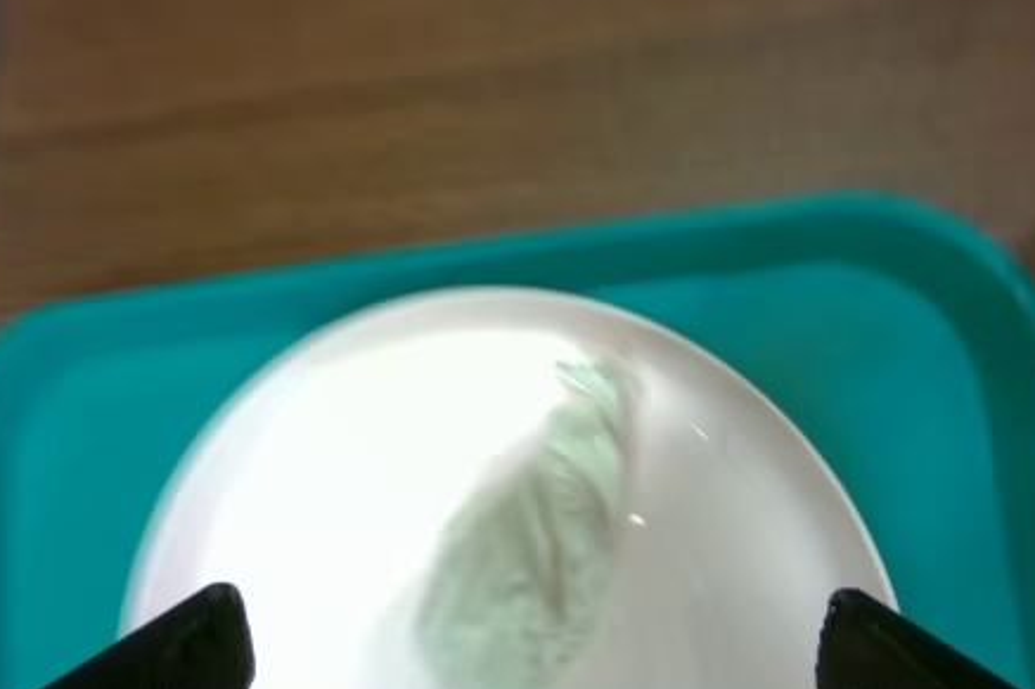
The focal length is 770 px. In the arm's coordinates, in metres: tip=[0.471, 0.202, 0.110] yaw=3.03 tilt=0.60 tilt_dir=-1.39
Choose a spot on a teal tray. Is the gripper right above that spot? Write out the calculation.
Teal tray: at (882, 318)
Spot straight below the gripper: (611, 544)
Offset right in the picture ≈ 0.067 m
Offset up in the picture ≈ 0.056 m
Picture right, in the arm's axes = (cos(yaw), sin(yaw)) = (cos(3.03), sin(3.03)) = (-0.994, 0.111)
Picture up, in the arm's axes = (-sin(yaw), cos(yaw)) = (-0.111, -0.994)
Move = offset right * picture right + offset up * picture up = 0.067 * (-0.994, 0.111) + 0.056 * (-0.111, -0.994) = (-0.073, -0.048) m
Goal = tip + move = (0.471, 0.202) + (-0.073, -0.048) = (0.398, 0.154) m
Distance to move = sqrt((-0.073)^2 + (-0.048)^2) = 0.087 m
Lined up (within 0.02 m)? 0.087 >= 0.02, so no
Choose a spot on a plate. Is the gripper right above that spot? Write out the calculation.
Plate: at (351, 446)
Spot straight below the gripper: (611, 544)
Offset right in the picture ≈ -0.068 m
Offset up in the picture ≈ 0.025 m
Picture right, in the arm's axes = (cos(yaw), sin(yaw)) = (cos(3.03), sin(3.03)) = (-0.994, 0.111)
Picture up, in the arm's axes = (-sin(yaw), cos(yaw)) = (-0.111, -0.994)
Move = offset right * picture right + offset up * picture up = -0.068 * (-0.994, 0.111) + 0.025 * (-0.111, -0.994) = (0.065, -0.032) m
Goal = tip + move = (0.471, 0.202) + (0.065, -0.032) = (0.536, 0.170) m
Distance to move = sqrt(0.065^2 + (-0.032)^2) = 0.072 m
Lined up (within 0.02 m)? 0.072 >= 0.02, so no
